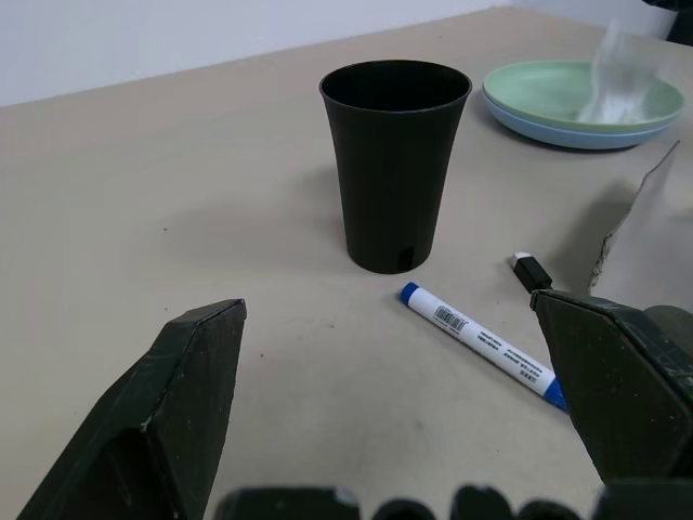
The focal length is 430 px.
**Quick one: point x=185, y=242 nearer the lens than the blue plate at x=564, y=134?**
Yes

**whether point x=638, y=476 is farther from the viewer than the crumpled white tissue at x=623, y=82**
No

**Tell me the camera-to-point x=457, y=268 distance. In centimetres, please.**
28.6

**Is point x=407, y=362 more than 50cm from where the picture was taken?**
No

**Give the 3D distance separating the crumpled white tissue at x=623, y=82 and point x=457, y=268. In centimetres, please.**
32.2

